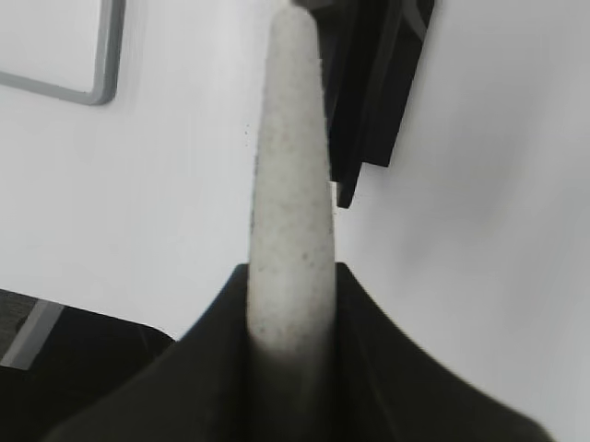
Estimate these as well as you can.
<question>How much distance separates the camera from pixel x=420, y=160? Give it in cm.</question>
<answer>I'd say 28.5 centimeters.</answer>
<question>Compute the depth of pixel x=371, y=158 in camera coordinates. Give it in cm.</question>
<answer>About 28.4 centimeters from the camera.</answer>
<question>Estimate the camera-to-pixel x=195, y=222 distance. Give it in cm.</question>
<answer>Around 31.1 centimeters.</answer>
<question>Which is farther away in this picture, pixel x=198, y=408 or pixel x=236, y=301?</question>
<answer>Pixel x=236, y=301, I'd say.</answer>
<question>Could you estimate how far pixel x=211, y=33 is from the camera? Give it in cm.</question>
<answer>Estimated at 27.0 centimeters.</answer>
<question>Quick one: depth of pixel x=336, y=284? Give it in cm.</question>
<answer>Around 10.2 centimeters.</answer>
